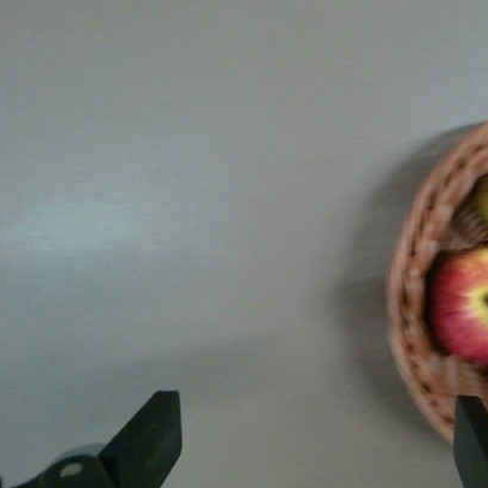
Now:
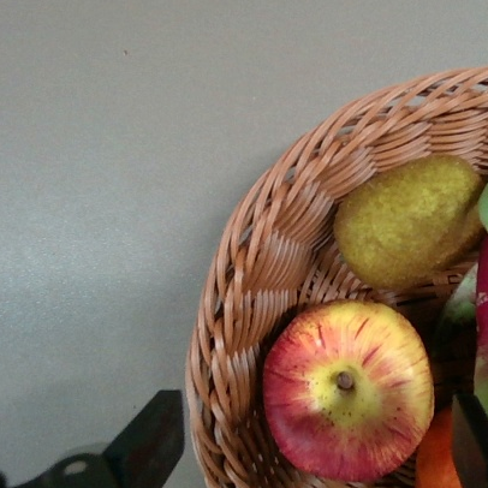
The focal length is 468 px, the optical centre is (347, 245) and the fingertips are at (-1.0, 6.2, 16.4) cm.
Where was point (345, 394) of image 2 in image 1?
out of view
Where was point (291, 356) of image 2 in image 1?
[457, 281]
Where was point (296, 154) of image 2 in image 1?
[465, 148]
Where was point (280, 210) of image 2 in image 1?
[456, 187]
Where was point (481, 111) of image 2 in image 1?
out of view
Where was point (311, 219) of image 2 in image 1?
[464, 191]
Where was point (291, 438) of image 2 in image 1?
[458, 334]
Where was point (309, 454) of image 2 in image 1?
[470, 344]
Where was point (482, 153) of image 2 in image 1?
out of view
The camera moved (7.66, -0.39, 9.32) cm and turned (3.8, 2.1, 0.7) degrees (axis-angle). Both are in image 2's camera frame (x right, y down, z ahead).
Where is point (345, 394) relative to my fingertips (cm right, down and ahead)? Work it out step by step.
Same point in image 1: out of view, so can't triangulate
Depth by eye ≈ 17.7 cm
Right of the camera = (x - centre x) · depth / focal length = (345 - 347) · 17.7 / 468 = -0.1 cm
Down from the camera = (y - centre y) · depth / focal length = (394 - 245) · 17.7 / 468 = 5.6 cm
From the fingertips = (right, down, depth) - fingertips = (-0.1, 5.6, 17.7) - (-1.0, 6.2, 16.4) = (0.9, -0.6, 1.3) cm
Is that point where the fingertips would close? maybe
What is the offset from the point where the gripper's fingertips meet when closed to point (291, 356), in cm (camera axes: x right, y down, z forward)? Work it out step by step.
Same point in image 1: (457, 281)
Lens distortion: small
Corrected for the turn = (457, 281) rotated by (-3.8, -2.1, -0.7) degrees = (440, 311)
Disparity in x = 440 - 291 = 149 px
Pixels from centre = 440 - 347 = 93 px
Depth = (focal length · move right - pixels from centre · move ahead) / disparity = (468 · 7.66 - 93 · 9.32) / 149 = (3584.88 - 866.76) / 149 = 2718.12 / 149 = 18.2 cm
Right of the camera = (x - centre x) · depth / focal length = (291 - 347) · 18.2 / 468 = -2.2 cm
Down from the camera = (y - centre y) · depth / focal length = (356 - 245) · 18.2 / 468 = 4.3 cm
From the fingertips = (right, down, depth) - fingertips = (-2.2, 4.3, 18.2) - (-1.0, 6.2, 16.4) = (-1.2, -1.9, 1.8) cm
Is that point where the fingertips would close? no
